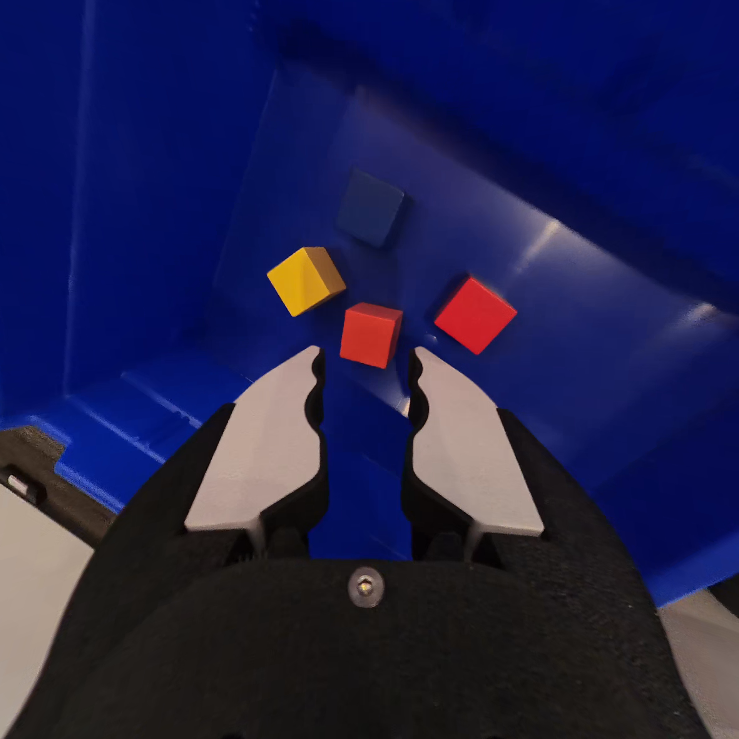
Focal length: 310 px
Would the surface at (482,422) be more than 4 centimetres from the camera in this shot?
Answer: Yes
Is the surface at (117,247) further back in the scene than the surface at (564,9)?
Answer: Yes
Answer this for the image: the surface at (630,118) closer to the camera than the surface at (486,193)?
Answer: Yes
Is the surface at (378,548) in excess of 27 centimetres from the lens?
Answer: No
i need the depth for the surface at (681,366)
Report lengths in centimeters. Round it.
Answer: 14 centimetres
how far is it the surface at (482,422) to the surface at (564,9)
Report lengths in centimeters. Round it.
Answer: 10 centimetres
